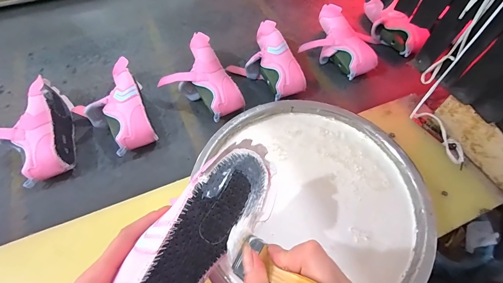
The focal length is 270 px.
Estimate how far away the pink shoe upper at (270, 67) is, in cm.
68.4
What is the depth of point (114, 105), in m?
0.544
